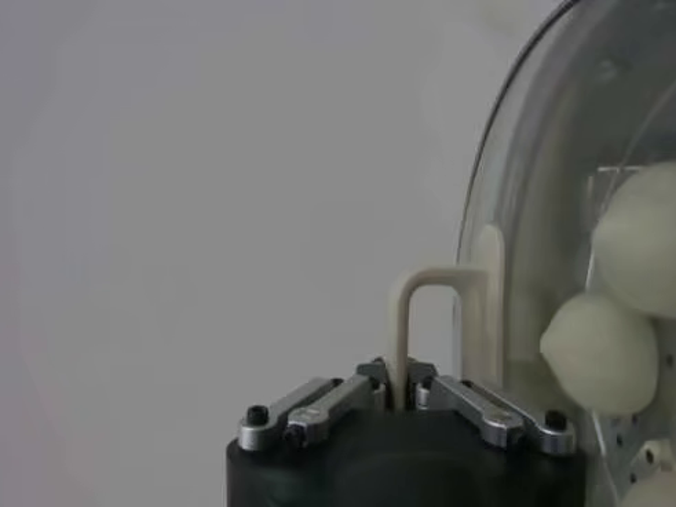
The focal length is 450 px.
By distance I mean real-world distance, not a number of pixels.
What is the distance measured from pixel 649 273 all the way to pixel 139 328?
51.9cm

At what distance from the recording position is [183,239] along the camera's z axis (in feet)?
1.780

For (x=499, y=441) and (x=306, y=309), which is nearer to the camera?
(x=499, y=441)

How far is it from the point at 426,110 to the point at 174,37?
30.6 cm

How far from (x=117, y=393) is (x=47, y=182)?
0.843ft

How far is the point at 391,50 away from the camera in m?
0.530

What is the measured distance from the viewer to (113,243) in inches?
21.49

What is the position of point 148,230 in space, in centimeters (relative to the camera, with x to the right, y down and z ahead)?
(-21.8, -2.6, 54.4)

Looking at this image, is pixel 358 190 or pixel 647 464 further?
pixel 358 190

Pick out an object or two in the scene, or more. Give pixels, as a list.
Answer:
- glass [493,179]

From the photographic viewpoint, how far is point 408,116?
20.79 inches

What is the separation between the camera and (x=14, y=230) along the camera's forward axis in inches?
21.75

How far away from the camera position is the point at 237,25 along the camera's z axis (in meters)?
0.540

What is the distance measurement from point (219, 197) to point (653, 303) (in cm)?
45.7

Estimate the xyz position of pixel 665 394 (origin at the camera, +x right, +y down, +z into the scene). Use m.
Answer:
(0.166, 0.072, 0.214)

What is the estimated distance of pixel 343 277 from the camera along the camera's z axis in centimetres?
54.0

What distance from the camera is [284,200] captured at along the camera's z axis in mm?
540
